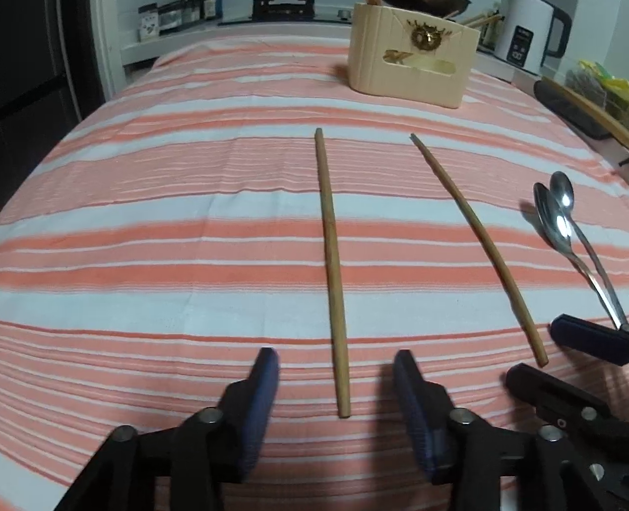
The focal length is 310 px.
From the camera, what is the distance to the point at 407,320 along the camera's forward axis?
0.460 feet

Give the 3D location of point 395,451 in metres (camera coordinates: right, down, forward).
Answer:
(0.031, 0.076, 0.099)

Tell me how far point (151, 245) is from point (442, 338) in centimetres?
16.9

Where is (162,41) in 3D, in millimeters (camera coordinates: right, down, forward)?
(-380, -531, 549)

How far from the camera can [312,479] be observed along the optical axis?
91 mm

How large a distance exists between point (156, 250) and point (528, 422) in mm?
219

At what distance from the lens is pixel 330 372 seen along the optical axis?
0.122 m

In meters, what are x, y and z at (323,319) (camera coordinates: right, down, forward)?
(0.004, 0.029, 0.140)

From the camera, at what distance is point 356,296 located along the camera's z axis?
0.149 meters

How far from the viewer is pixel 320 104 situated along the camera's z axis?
1.024ft

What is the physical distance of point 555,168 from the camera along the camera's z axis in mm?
279

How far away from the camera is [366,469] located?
94 millimetres

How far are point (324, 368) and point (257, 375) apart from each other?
0.036m

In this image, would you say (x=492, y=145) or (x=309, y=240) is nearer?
(x=309, y=240)

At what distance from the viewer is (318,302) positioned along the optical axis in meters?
0.146

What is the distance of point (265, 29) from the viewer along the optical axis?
1.823 feet

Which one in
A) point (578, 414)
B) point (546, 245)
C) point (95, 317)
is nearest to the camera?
point (578, 414)

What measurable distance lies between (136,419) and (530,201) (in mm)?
317

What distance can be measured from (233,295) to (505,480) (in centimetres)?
15.4

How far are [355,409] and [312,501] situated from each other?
4.2 cm

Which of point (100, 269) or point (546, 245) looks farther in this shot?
point (546, 245)

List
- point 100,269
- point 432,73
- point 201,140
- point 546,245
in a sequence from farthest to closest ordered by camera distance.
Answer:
point 432,73 → point 201,140 → point 546,245 → point 100,269

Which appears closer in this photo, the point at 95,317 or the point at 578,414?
the point at 578,414
